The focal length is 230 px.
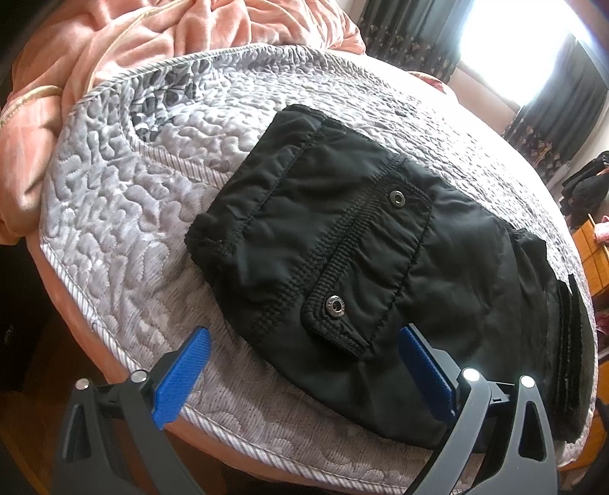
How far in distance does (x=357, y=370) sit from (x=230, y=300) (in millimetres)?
76

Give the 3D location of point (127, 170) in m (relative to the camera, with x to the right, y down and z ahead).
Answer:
(-0.177, -0.090, 0.172)

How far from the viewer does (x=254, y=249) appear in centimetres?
11.9

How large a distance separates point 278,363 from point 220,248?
6.6 centimetres

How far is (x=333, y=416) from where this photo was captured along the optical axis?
118 mm

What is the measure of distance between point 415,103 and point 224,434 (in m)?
0.698

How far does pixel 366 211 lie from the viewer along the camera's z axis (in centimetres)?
13.8

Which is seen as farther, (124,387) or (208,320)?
(208,320)

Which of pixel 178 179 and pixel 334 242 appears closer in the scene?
pixel 334 242

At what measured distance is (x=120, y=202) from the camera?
0.157m

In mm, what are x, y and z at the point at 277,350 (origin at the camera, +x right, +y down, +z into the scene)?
(-13, 46, 110)

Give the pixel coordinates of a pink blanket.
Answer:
[114, 42]

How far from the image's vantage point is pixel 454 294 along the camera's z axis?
0.129m

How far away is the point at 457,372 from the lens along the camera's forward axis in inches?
2.65

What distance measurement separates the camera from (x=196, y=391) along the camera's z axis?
11.0 cm

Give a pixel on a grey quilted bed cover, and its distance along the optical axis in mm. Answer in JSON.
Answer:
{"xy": [126, 213], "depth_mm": 153}

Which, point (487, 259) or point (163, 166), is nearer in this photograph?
point (487, 259)

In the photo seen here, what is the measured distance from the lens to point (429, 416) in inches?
3.94

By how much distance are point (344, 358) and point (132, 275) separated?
0.146 meters
